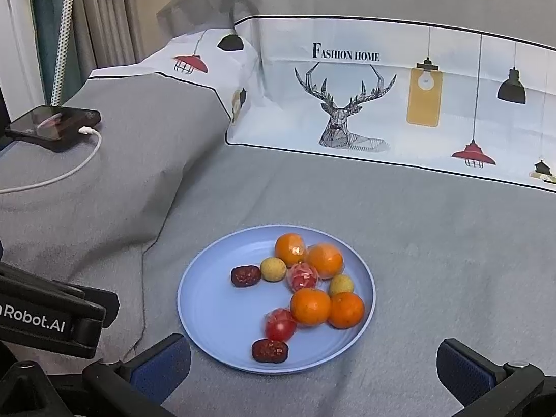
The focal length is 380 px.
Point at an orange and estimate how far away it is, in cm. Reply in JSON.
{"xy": [310, 305], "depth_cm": 34.2}
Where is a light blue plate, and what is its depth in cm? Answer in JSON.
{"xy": [222, 316], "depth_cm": 37.5}
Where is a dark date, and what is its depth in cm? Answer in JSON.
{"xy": [247, 275], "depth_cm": 40.0}
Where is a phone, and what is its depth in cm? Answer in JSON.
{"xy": [47, 126], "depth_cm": 36.9}
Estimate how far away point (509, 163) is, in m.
0.61
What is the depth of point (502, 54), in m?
0.58
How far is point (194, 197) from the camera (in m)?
0.54
